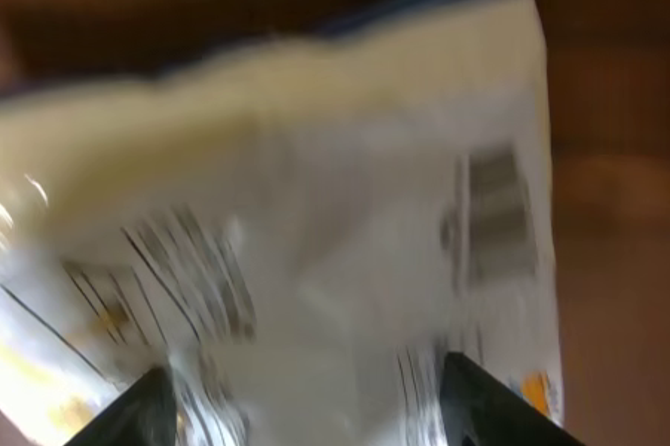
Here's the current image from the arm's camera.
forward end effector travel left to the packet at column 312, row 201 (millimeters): 16
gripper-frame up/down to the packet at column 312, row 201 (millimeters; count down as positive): -37
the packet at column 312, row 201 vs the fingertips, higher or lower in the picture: higher
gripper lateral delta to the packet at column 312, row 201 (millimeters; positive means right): 4
